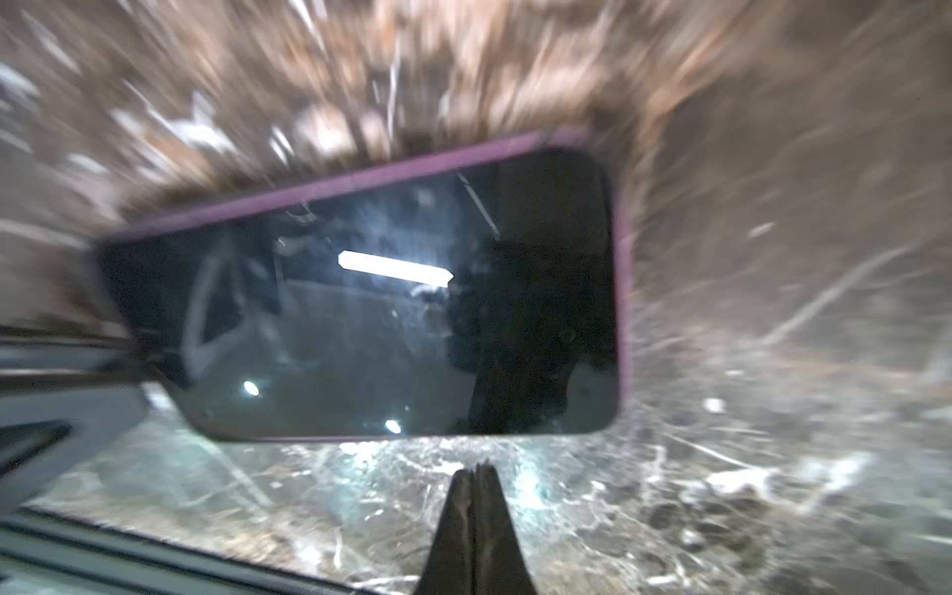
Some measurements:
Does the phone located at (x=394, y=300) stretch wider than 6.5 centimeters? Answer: yes
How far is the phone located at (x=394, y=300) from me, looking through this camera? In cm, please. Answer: 10
